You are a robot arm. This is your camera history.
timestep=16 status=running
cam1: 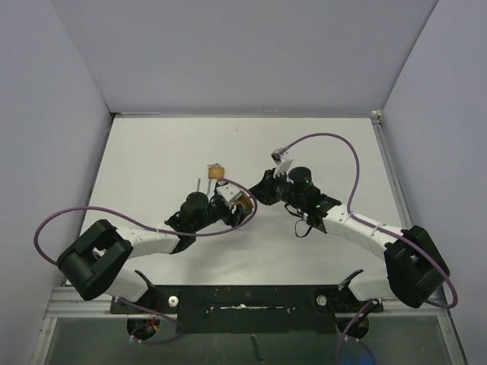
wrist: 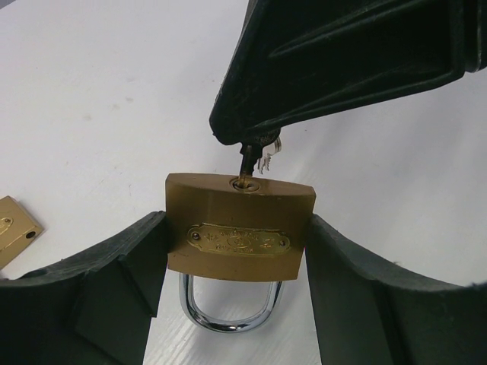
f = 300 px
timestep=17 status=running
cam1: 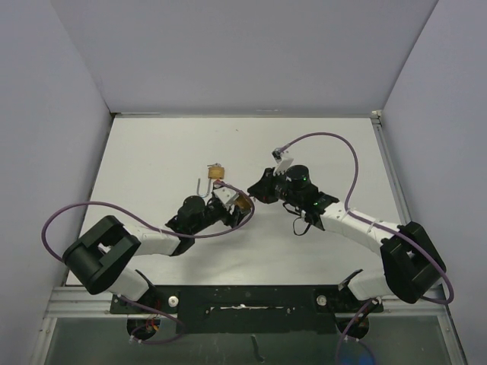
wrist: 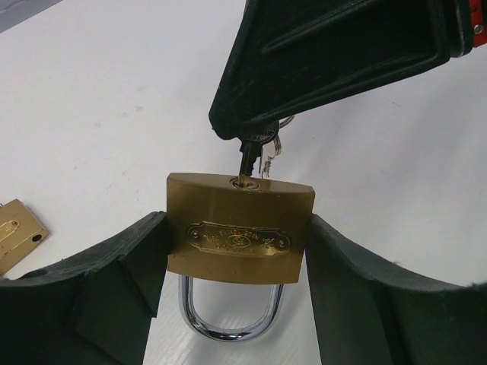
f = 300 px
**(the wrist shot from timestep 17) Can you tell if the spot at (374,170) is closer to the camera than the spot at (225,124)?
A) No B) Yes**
A

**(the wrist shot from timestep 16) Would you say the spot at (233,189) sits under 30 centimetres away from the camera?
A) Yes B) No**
A

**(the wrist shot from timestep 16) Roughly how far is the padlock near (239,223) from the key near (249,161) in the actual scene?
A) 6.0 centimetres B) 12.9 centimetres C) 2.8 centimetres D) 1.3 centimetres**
C

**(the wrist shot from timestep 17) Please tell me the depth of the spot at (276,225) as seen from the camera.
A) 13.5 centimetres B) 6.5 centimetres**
A

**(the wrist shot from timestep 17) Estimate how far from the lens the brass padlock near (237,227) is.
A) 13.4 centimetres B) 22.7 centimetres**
A

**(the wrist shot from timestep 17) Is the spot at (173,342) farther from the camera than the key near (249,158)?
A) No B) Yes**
B

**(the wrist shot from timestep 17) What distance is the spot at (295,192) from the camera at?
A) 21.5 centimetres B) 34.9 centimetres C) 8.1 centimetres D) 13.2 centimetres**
D

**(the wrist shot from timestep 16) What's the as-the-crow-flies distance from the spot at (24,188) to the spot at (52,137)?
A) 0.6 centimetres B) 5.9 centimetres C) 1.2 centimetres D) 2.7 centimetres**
B

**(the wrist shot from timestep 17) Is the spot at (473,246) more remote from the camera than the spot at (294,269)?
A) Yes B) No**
A

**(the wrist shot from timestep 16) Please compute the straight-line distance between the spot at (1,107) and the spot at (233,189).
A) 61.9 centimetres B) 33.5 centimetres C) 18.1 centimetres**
B

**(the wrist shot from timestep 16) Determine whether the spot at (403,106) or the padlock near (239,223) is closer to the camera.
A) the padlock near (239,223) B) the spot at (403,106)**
A

